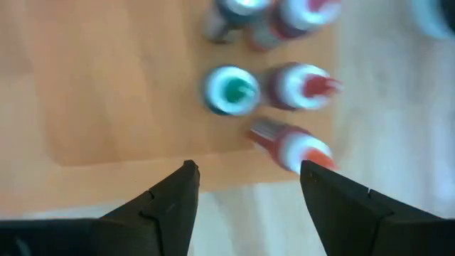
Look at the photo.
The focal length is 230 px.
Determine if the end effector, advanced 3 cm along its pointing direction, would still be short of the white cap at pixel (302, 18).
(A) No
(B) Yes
B
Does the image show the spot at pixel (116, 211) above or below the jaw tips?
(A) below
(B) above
A
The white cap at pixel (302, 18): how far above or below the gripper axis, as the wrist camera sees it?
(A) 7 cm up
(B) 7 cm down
A
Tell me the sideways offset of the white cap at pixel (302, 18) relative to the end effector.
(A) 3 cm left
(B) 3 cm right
B
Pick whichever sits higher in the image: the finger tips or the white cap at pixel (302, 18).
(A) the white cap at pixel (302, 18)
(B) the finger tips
A
